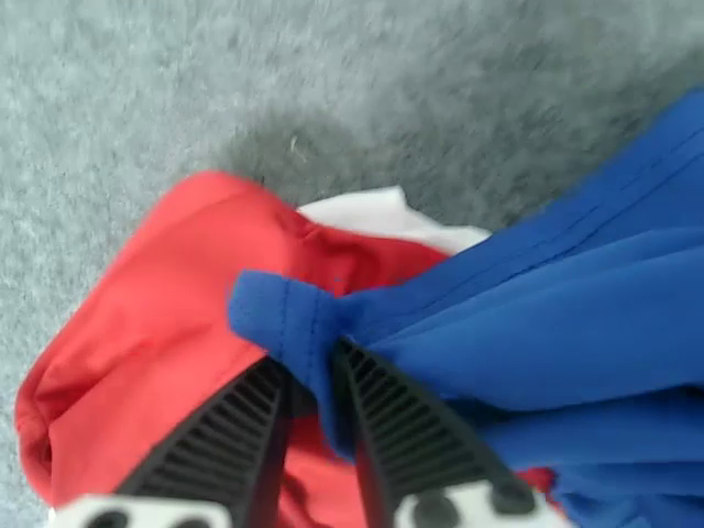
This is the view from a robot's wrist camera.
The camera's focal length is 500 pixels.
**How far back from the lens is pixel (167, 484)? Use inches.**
Looks like 3 inches.

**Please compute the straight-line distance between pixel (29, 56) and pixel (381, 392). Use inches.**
My estimate is 10 inches.

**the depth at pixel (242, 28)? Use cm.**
About 22 centimeters.

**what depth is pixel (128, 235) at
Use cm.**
It's 24 centimeters away.

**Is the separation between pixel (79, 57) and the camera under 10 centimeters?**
No

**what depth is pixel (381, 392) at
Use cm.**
About 11 centimeters.

